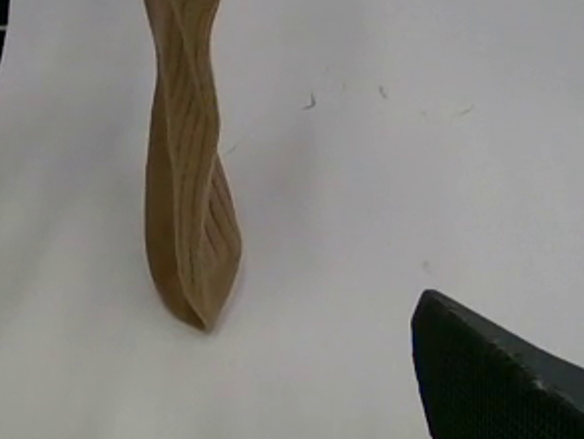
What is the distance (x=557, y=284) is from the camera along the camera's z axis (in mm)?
347

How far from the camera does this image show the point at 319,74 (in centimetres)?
43.6

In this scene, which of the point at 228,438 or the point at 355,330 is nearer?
the point at 228,438

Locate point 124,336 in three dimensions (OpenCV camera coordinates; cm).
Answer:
(-6.6, 4.6, 30.0)

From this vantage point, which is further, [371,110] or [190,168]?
[371,110]

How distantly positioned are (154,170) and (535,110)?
0.236m

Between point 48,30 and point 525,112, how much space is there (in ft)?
0.883

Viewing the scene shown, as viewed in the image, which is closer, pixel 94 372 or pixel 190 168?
pixel 190 168

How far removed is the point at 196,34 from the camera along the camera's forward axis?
0.213 metres

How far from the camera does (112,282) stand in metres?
0.319

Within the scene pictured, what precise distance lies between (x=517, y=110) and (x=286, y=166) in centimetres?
13.5

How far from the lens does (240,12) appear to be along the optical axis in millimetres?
474

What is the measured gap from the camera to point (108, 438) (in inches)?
10.62

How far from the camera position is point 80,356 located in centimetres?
29.2

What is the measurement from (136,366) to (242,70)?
199mm

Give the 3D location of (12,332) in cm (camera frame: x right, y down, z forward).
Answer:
(-10.9, 4.4, 29.5)

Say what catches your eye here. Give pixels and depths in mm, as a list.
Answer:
- tan sock [186, 2]: 206 mm

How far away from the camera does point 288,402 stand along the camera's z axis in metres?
0.290
